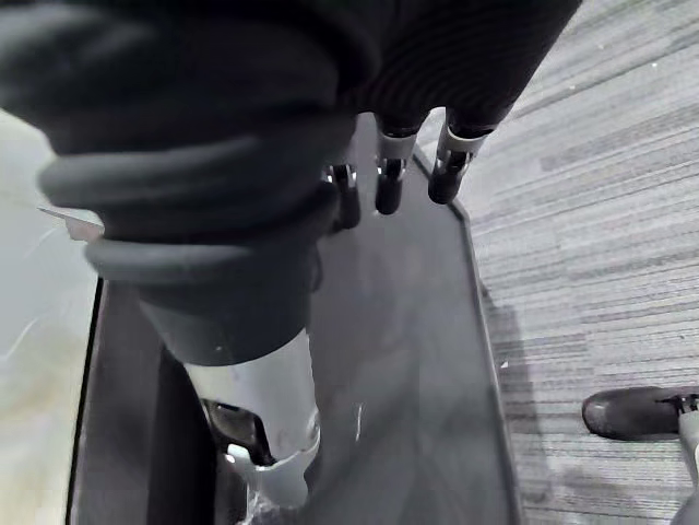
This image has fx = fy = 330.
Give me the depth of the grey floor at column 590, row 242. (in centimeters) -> Approximately 56.2 cm
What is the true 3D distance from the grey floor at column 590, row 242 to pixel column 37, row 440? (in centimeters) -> Approximately 70.0 cm
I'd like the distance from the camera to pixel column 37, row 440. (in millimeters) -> Approximately 85 mm
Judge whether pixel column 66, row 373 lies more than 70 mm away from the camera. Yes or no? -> Yes
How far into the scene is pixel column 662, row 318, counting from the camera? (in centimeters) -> Approximately 48.7 cm
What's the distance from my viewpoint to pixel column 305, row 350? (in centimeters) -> Approximately 7.5 cm
